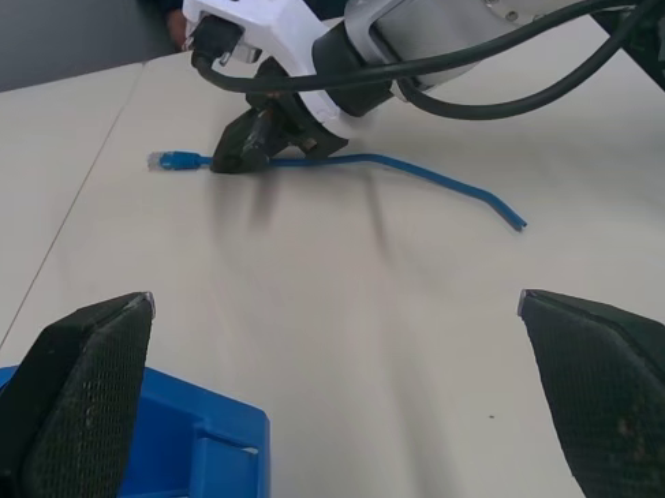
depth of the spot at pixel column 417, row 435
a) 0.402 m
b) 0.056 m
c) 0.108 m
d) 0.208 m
d) 0.208 m

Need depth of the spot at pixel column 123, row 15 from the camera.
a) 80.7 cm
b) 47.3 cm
a) 80.7 cm

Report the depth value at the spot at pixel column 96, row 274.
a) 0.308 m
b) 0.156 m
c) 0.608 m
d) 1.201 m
a) 0.308 m

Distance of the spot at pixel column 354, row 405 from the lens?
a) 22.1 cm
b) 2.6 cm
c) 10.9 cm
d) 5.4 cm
a) 22.1 cm

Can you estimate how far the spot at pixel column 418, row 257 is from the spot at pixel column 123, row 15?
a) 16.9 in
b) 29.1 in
b) 29.1 in

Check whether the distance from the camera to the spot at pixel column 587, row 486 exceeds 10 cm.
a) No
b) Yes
a) No

